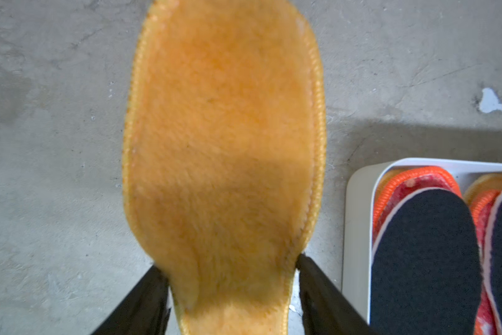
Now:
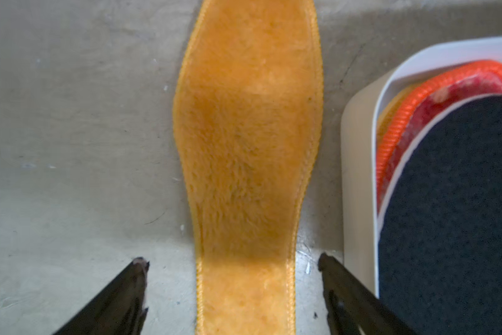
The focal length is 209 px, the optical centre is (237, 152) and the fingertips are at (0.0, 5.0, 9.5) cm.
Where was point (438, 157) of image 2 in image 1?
[408, 221]
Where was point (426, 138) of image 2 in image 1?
[401, 208]
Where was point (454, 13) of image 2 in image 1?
[419, 129]
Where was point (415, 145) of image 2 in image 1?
[395, 211]
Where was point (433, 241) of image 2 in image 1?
[404, 277]
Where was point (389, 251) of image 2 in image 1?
[376, 281]
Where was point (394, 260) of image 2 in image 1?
[379, 287]
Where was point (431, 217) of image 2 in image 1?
[403, 260]
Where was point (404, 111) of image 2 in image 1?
[388, 188]
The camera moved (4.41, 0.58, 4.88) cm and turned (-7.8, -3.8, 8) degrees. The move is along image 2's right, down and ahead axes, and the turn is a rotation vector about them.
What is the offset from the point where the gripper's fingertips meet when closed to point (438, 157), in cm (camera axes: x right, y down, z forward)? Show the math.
In image 1: (408, 221)
Lens distortion: small, but non-square pixels can throw off triangulation
Depth by eye ~ 8.7 cm
Right of the camera = (x - centre x) * depth / focal length = (438 - 237) * 8.7 / 209 = 8.4 cm
Down from the camera = (y - centre y) * depth / focal length = (157 - 152) * 8.7 / 209 = 0.2 cm
From the fingertips = (right, down, depth) - fingertips = (8.4, 0.2, 8.7) - (0.0, 5.0, 9.5) = (8.4, -4.8, -0.8) cm
Between the fingers? no
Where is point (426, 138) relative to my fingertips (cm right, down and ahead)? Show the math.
In image 1: (401, 208)
Lens distortion: small, but non-square pixels can throw off triangulation
Depth by eye ~ 8.7 cm
Right of the camera = (x - centre x) * depth / focal length = (426 - 237) * 8.7 / 209 = 7.9 cm
Down from the camera = (y - centre y) * depth / focal length = (138 - 152) * 8.7 / 209 = -0.6 cm
From the fingertips = (right, down, depth) - fingertips = (7.9, -0.6, 8.7) - (0.0, 5.0, 9.5) = (7.9, -5.6, -0.8) cm
Between the fingers? no
